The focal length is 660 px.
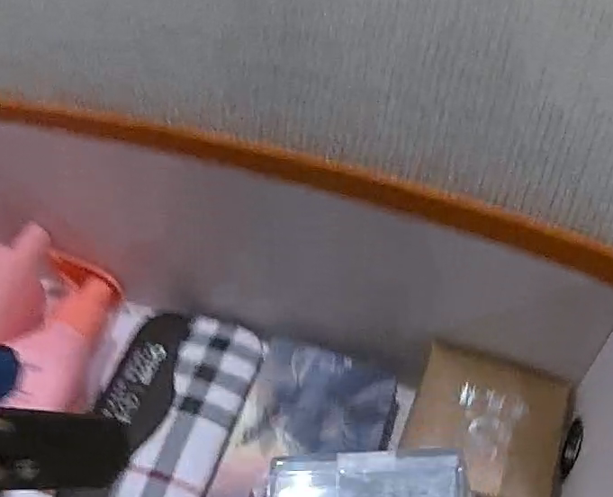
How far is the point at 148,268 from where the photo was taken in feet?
0.922

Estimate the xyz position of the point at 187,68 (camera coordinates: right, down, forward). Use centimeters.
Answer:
(-4.2, -6.5, 24.2)

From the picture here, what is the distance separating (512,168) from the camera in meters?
0.218

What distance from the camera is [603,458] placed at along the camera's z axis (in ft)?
0.592

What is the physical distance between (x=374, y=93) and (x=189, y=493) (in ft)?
0.486

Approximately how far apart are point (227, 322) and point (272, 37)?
0.119 metres

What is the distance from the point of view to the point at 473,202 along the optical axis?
208 millimetres

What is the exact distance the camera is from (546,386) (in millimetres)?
231

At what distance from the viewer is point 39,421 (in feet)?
0.438

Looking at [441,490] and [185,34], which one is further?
[185,34]

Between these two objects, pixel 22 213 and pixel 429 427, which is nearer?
pixel 429 427

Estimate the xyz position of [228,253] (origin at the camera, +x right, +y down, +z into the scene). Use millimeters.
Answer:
(-29, 2, 260)

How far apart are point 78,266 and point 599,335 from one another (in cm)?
21.0

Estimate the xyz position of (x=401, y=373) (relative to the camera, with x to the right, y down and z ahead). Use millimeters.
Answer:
(36, 47, 263)

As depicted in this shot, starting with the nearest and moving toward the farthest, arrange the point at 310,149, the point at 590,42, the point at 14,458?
1. the point at 14,458
2. the point at 590,42
3. the point at 310,149

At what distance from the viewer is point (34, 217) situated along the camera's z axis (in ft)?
0.940

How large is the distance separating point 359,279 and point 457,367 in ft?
0.151

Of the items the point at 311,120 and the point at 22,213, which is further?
the point at 22,213

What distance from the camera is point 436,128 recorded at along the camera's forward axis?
222 millimetres

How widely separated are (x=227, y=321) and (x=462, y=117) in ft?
0.420

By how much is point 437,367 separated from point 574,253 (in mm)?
65

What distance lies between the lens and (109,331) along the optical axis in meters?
0.289

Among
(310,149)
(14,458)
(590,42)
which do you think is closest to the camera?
(14,458)
